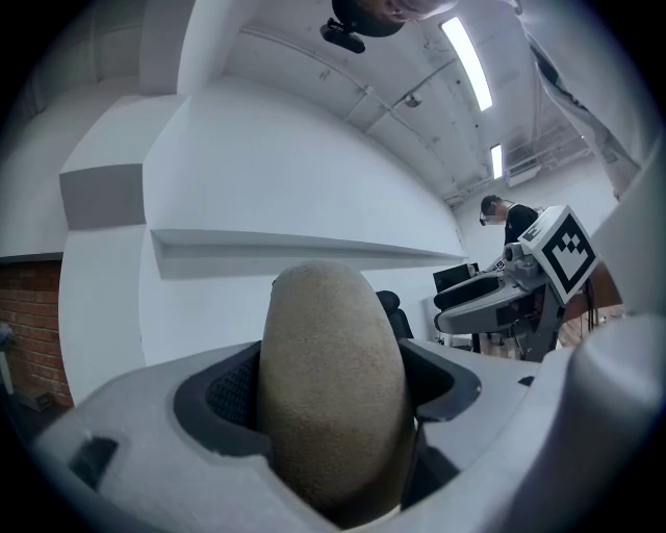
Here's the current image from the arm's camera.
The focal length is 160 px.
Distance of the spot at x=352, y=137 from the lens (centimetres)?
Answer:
About 153.0 cm.
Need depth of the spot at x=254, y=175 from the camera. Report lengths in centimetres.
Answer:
Its depth is about 68.1 cm.
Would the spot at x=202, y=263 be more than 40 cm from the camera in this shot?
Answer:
Yes
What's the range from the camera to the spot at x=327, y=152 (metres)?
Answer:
Looks like 1.119 m.
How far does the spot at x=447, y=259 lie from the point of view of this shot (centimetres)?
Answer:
Approximately 275.1 cm.
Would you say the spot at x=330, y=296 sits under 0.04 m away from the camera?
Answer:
No
